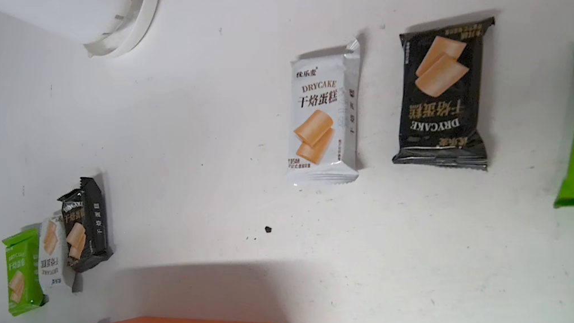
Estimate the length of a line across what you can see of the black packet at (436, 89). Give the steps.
Actual size ≈ 4.2 cm
Opposite edges: (403, 88), (479, 92)
Apparent size = √((479 − 403)² + (92 − 88)²) = 76 px
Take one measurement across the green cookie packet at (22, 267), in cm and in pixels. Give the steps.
Actual size ≈ 8.0 cm
Opposite edges: (19, 233), (26, 311)
Apparent size = √((26 − 19)² + (311 − 233)²) = 78 px
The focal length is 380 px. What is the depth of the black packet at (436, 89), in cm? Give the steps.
Distance = focal length × actual size ÷ apparent size = 380 × 4.2 ÷ 76 = 21.0 cm
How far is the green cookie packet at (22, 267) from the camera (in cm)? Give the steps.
Distance = focal length × actual size ÷ apparent size = 380 × 8.0 ÷ 78 = 39.0 cm
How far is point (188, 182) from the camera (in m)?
0.320
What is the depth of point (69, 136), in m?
0.410
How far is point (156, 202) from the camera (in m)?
0.337
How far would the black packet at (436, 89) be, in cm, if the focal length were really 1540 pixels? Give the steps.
Distance = focal length × actual size ÷ apparent size = 1540 × 4.2 ÷ 76 = 85.1 cm
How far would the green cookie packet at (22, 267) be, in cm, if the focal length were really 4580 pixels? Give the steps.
Distance = focal length × actual size ÷ apparent size = 4580 × 8.0 ÷ 78 = 469.7 cm
